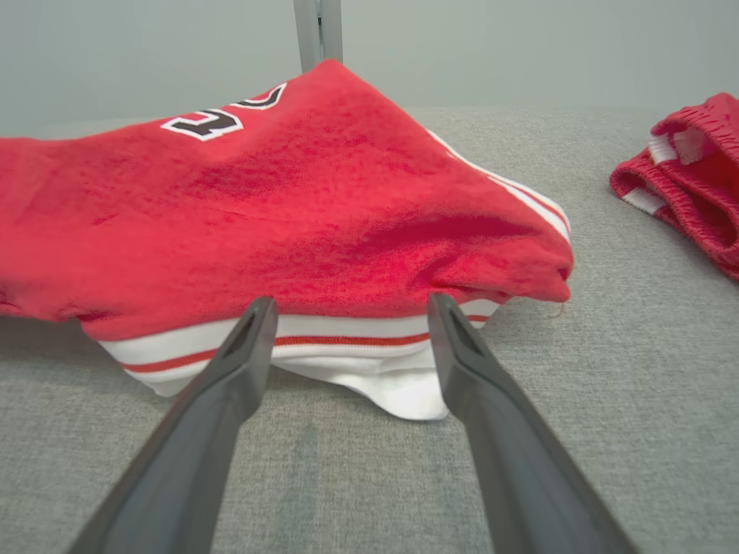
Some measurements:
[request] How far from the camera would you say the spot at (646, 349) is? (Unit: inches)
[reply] about 6.7in
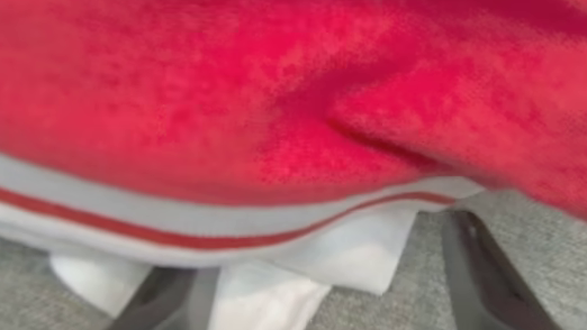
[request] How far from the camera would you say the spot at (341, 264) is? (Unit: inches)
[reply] about 4.2in
